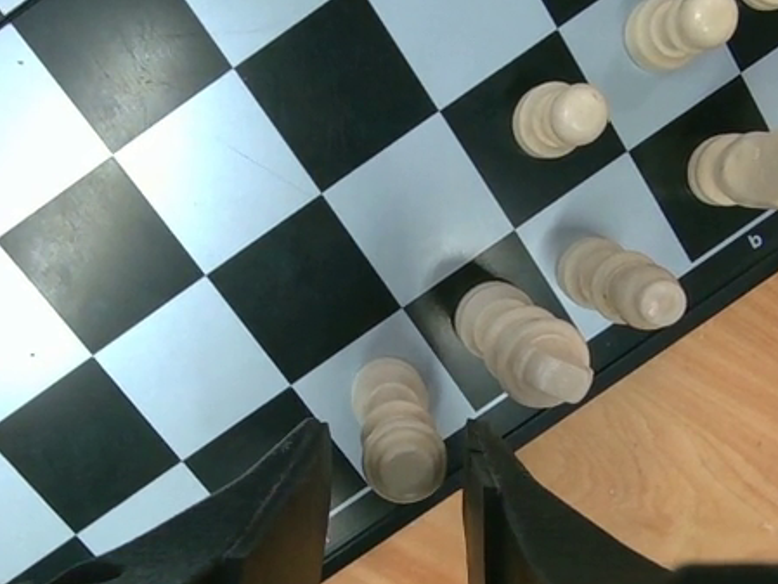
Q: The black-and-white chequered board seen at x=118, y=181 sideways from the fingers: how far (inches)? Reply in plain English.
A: To be in line with the black-and-white chequered board seen at x=118, y=181, the fingertips should slide 2.4 inches left.
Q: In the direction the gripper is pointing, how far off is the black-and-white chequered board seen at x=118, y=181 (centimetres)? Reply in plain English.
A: The approach-axis offset between the TCP and the black-and-white chequered board seen at x=118, y=181 is 4.7 centimetres.
